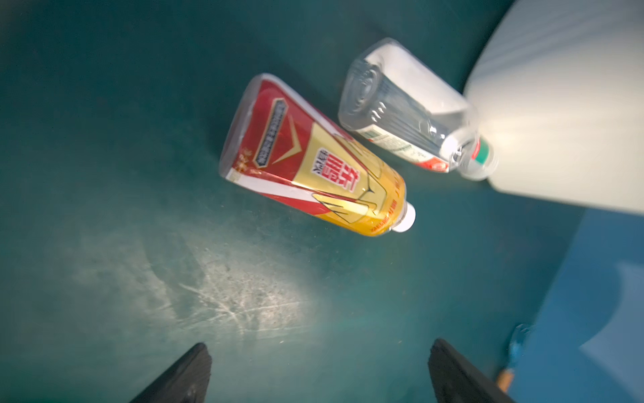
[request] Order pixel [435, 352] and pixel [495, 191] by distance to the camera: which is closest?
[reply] pixel [435, 352]
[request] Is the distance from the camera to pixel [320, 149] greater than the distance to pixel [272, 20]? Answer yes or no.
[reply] No
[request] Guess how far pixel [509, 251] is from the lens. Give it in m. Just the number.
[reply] 0.446
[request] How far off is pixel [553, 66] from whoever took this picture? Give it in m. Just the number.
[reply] 0.200
